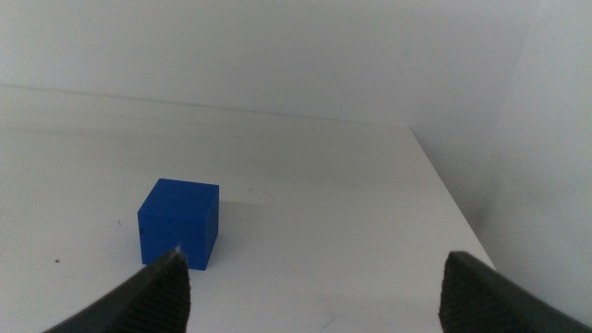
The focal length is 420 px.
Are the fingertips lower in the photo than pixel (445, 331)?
No.
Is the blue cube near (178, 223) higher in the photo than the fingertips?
Yes.
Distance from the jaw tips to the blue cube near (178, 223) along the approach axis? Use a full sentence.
Projected onto the approach axis, the distance from the fingertips to the blue cube near (178, 223) comes to 18.0 centimeters.
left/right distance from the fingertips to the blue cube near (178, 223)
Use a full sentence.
The off-center distance of the blue cube near (178, 223) from the gripper centerline is 9.6 centimeters to the left.
